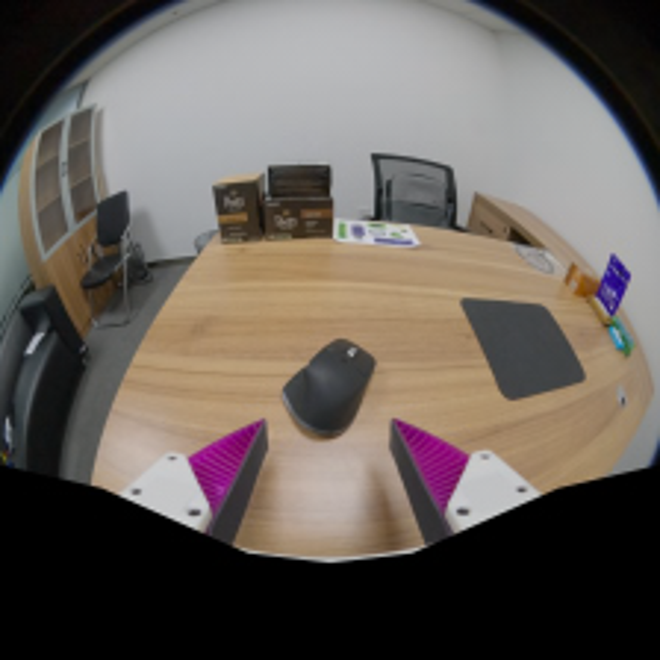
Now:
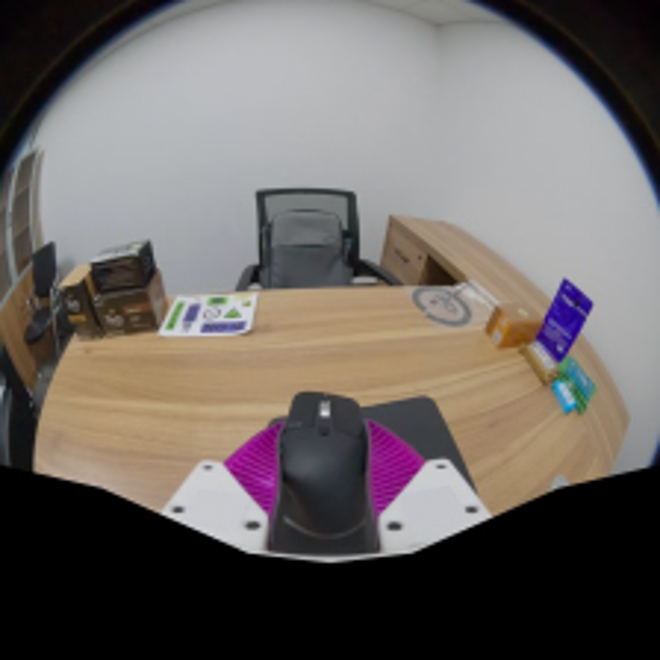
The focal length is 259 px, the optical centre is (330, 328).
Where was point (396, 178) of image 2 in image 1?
[475, 161]
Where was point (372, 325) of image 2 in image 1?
[498, 259]
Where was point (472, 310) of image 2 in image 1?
[554, 266]
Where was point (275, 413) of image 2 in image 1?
[462, 296]
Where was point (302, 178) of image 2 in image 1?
[394, 150]
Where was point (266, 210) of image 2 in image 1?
[381, 171]
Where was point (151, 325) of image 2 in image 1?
[326, 231]
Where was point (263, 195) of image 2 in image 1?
[378, 158]
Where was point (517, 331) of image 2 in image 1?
[585, 284]
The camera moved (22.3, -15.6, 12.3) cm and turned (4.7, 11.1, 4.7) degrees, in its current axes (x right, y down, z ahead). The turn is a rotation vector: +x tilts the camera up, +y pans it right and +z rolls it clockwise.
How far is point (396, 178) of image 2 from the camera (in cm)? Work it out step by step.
Match in image 1: (475, 161)
Lens distortion: too large to triangulate
Depth by eye ≈ 143.9 cm
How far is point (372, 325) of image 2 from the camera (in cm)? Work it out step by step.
Match in image 1: (498, 259)
Lens distortion: too large to triangulate
Depth by eye ≈ 51.6 cm
